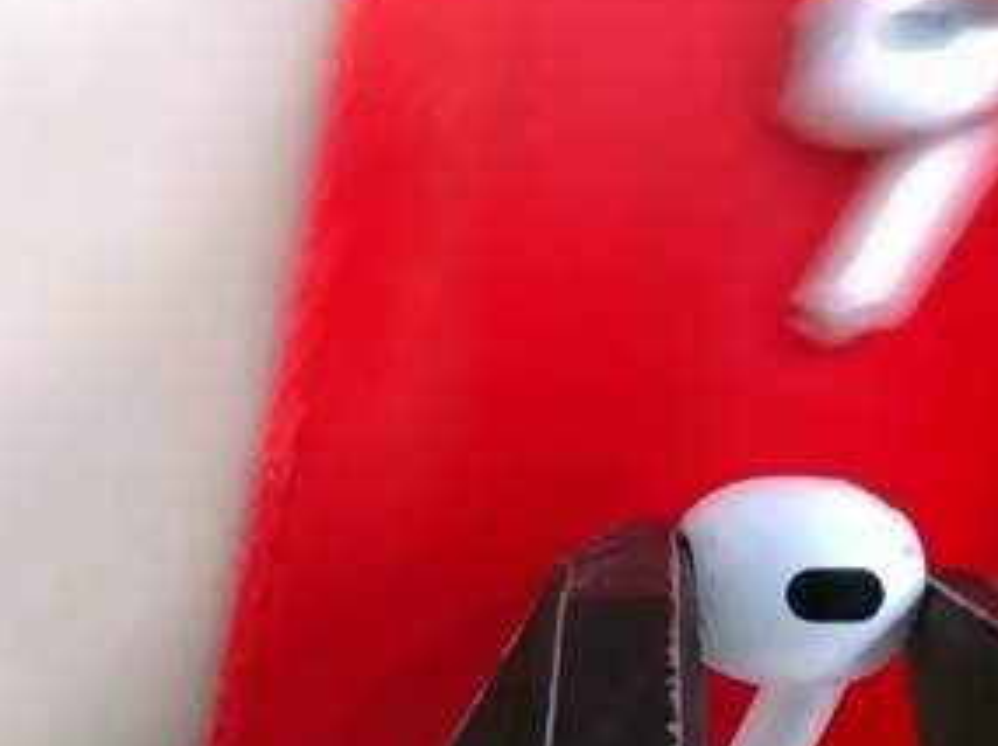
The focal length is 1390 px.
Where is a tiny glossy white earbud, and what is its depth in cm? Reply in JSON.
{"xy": [919, 61], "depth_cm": 10.8}
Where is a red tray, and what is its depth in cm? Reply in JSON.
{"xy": [569, 218], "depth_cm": 11.8}
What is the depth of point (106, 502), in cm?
11.7
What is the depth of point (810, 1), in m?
0.12
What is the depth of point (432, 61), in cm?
11.2
